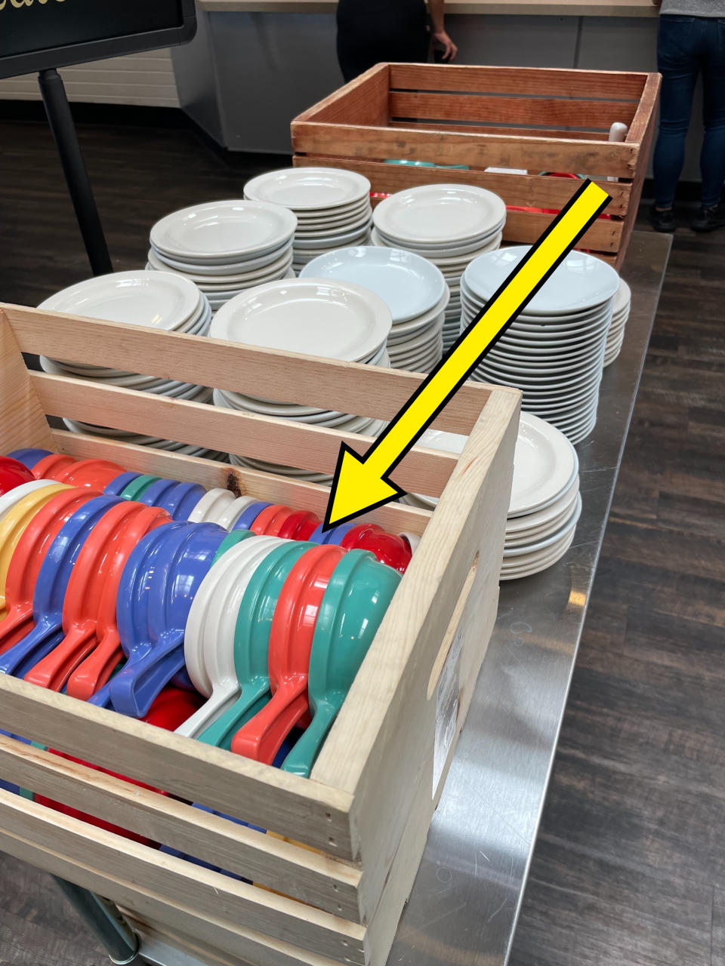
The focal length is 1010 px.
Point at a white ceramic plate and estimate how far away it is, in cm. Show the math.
Position in the image: (306, 319)
Edge pixels: (216, 315), (390, 323)
Apparent size = √((390 - 216)² + (323 - 315)²) = 174 px
Physical size ≈ 20.1 cm
Distance from the camera = focal length × physical size / apparent size = 1010 × 20.1 / 174 = 116.7 cm
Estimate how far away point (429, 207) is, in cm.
147.4
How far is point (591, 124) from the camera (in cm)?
184.8
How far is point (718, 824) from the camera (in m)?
1.38
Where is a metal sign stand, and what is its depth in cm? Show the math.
Position in the image: (75, 170)
Edge pixels: (47, 69), (103, 275)
Apparent size = √((103 - 47)² + (275 - 69)²) = 213 px
Physical size ≈ 27.2 cm
Distance from the camera = focal length × physical size / apparent size = 1010 × 27.2 / 213 = 129.0 cm
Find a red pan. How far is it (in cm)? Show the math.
Position in the image: (289, 654)
Edge pixels: (258, 761), (320, 546)
Apparent size = √((320 - 258)² + (761 - 546)²) = 224 px
Physical size ≈ 17.5 cm
Distance from the camera = focal length × physical size / apparent size = 1010 × 17.5 / 224 = 78.9 cm
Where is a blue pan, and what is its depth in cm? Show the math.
Position in the image: (165, 616)
Edge pixels: (128, 714), (197, 524)
Apparent size = √((197 - 128)² + (714 - 524)²) = 202 px
Physical size ≈ 16.7 cm
Distance from the camera = focal length × physical size / apparent size = 1010 × 16.7 / 202 = 83.5 cm
